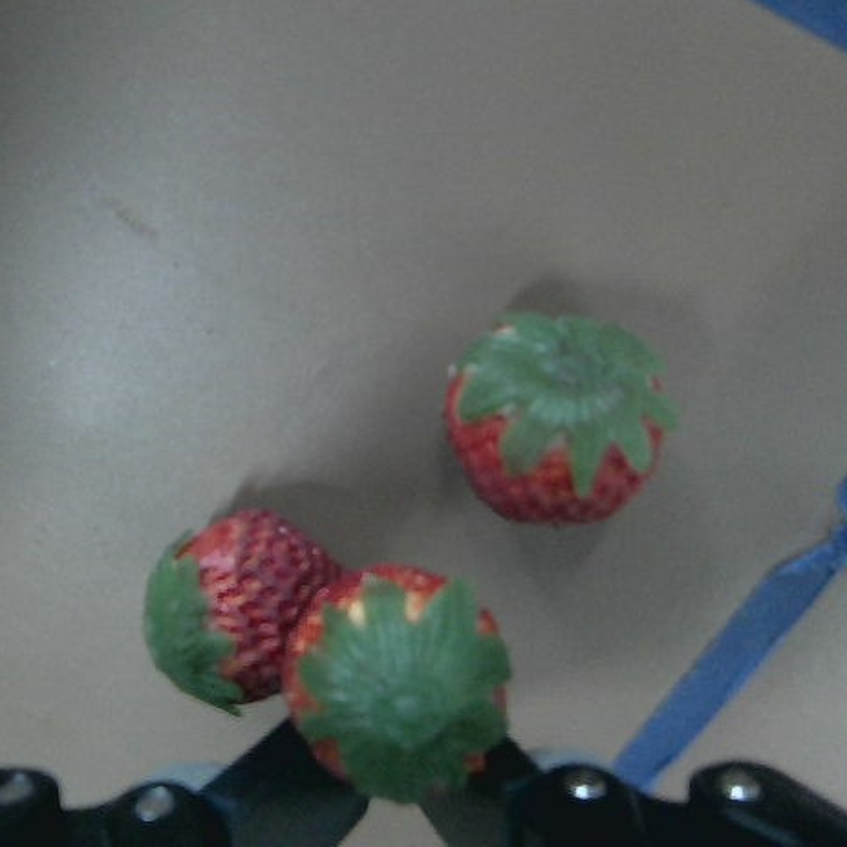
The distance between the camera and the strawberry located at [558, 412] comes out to 4.4 inches.
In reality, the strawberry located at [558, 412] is 1.2 inches wide.
